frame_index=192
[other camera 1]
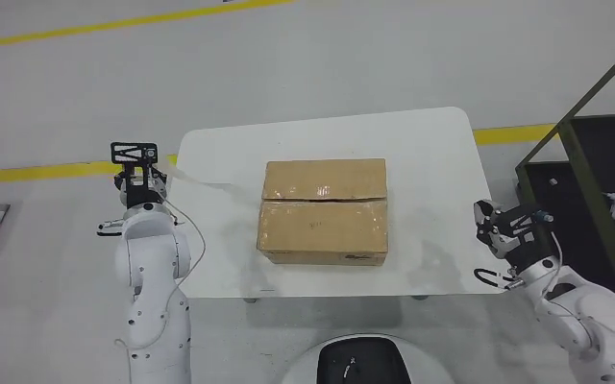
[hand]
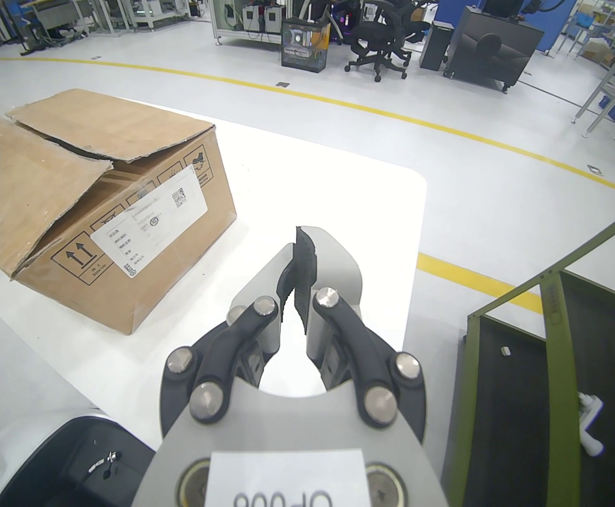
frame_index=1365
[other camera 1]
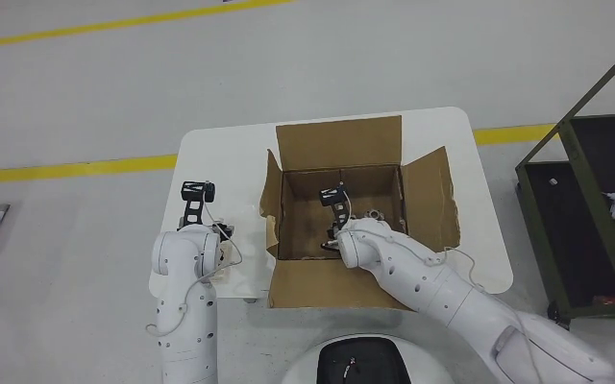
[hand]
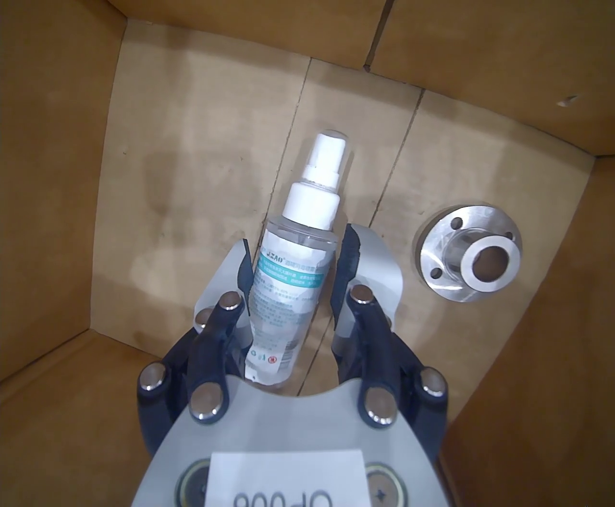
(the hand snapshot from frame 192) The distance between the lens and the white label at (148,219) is twenty-five centimetres.
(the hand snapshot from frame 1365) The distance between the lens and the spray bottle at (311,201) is eleven centimetres.
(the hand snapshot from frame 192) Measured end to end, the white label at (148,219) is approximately thirteen centimetres.
